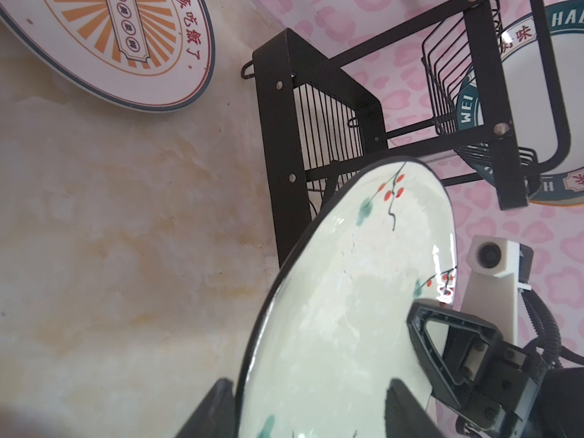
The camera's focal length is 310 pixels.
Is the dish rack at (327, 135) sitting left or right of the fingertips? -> right
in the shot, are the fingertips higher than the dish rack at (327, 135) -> no
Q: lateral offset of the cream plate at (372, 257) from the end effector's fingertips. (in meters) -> right: 0.036 m
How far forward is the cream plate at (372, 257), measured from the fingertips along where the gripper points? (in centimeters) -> 7.3 cm
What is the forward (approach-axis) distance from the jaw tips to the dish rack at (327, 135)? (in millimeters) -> 423 mm
